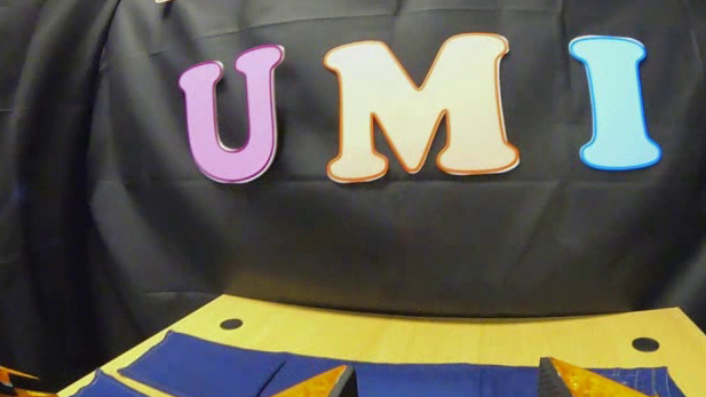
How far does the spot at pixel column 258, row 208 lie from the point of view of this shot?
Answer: About 0.807 metres
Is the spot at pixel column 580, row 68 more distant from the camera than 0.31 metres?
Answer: Yes
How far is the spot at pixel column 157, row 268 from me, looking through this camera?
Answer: About 0.930 metres
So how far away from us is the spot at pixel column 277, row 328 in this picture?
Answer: About 0.718 metres
